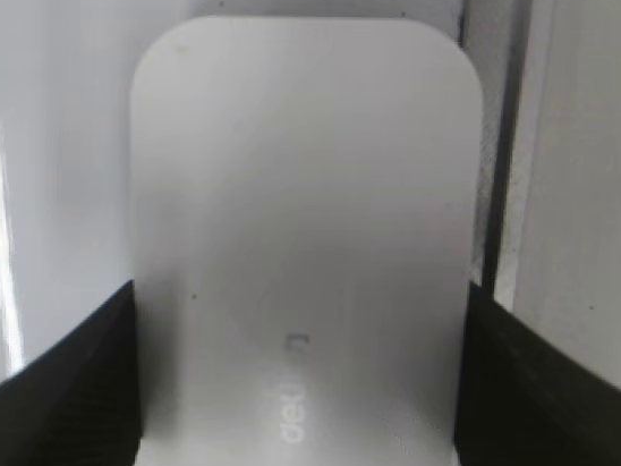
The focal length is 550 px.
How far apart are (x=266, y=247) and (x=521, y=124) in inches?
2.91

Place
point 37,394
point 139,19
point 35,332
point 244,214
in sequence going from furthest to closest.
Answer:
point 35,332 > point 139,19 > point 244,214 > point 37,394

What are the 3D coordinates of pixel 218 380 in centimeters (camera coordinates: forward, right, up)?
(10.5, -1.7, -2.7)

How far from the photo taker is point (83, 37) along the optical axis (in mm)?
131

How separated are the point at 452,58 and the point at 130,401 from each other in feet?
0.267

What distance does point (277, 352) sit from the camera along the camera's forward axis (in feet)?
0.340

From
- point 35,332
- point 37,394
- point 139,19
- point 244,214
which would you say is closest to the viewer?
point 37,394

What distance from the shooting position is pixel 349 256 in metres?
0.100

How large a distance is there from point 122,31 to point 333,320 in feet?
0.278

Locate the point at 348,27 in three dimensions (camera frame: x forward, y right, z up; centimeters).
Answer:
(9.0, 0.6, 3.4)

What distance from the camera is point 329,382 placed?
0.344 feet

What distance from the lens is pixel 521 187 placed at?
0.454 ft

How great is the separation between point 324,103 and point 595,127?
77 millimetres

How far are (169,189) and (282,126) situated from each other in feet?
0.076

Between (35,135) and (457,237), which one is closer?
(457,237)

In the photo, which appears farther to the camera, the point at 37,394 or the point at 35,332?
the point at 35,332

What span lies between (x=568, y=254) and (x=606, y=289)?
14 millimetres

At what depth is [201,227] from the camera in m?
0.099

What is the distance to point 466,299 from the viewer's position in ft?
0.338

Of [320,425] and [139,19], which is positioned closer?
[320,425]

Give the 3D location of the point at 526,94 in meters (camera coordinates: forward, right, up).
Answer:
(0.132, 0.051, 0.033)

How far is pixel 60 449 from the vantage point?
7.1 cm

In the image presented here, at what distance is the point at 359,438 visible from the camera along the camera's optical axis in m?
0.107
